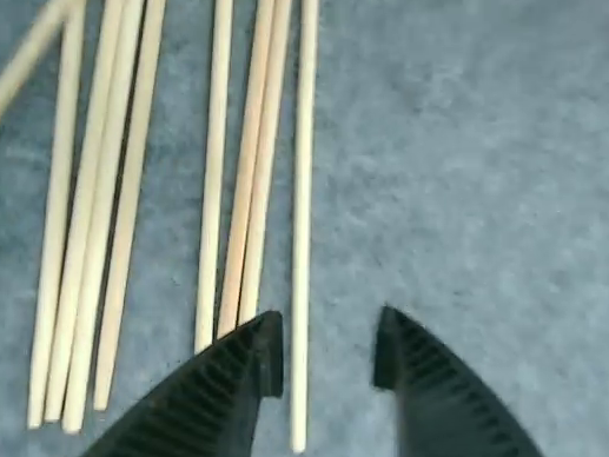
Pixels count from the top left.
<question>which is deeper the point at (117, 448) or the point at (589, 173)</question>
<answer>point at (589, 173)</answer>
<question>camera to the point at (418, 39) distance pls
(in cm) Just the number.</question>
<answer>22.7</answer>
<question>Are the camera and the point at (480, 104) separated by more than 50 centimetres? Answer yes or no.</question>
<answer>no</answer>
<question>Looking at this photo, what's the depth of the point at (481, 95), in cm? Just the number.</question>
<answer>22.8</answer>
<question>What's the z-distance of the point at (282, 52) from the camera, in cm? Just the number.</question>
<answer>21.5</answer>
